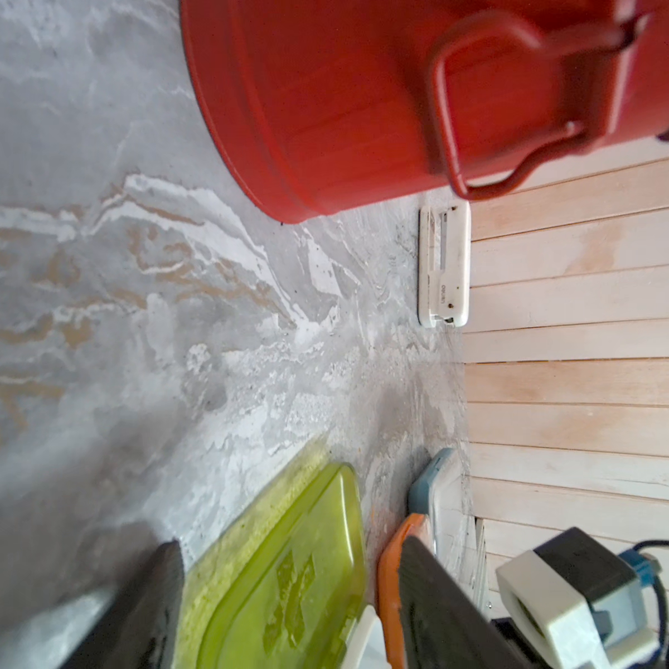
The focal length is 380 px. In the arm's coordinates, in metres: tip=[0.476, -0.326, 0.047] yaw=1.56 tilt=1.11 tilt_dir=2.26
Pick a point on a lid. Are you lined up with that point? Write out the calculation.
Lid: at (285, 580)
Spot straight below the gripper: (211, 534)
Gap right in the image ≈ 0.040 m
Gap up in the image ≈ -0.026 m
Image right, in the arm's axes = (cos(yaw), sin(yaw)) = (cos(1.56), sin(1.56)) = (0.011, 1.000)
Image up, in the arm's axes = (-sin(yaw), cos(yaw)) = (-1.000, 0.011)
Move = gap right × image right + gap up × image up = 0.040 × (0.011, 1.000) + (-0.026) × (-1.000, 0.011) = (0.026, 0.040) m
New position = tip + move = (0.476, -0.326) + (0.026, 0.040) = (0.502, -0.286) m
Length of the move = √(0.026² + 0.040²) = 0.048 m
Lined up (within 0.02 m)? 0.048 ≥ 0.02, so no
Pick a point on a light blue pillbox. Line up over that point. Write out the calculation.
Light blue pillbox: at (424, 487)
Spot straight below the gripper: (211, 534)
Gap right in the image ≈ 0.203 m
Gap up in the image ≈ -0.021 m (measured in the arm's xy plane; from this camera angle, the point appears above the landing spot)
Image right, in the arm's axes = (cos(yaw), sin(yaw)) = (cos(1.56), sin(1.56)) = (0.011, 1.000)
Image up, in the arm's axes = (-sin(yaw), cos(yaw)) = (-1.000, 0.011)
Move = gap right × image right + gap up × image up = 0.203 × (0.011, 1.000) + (-0.021) × (-1.000, 0.011) = (0.023, 0.203) m
New position = tip + move = (0.476, -0.326) + (0.023, 0.203) = (0.499, -0.123) m
Length of the move = √(0.023² + 0.203²) = 0.204 m
Lined up before the move (within 0.02 m)? 0.204 ≥ 0.02, so no
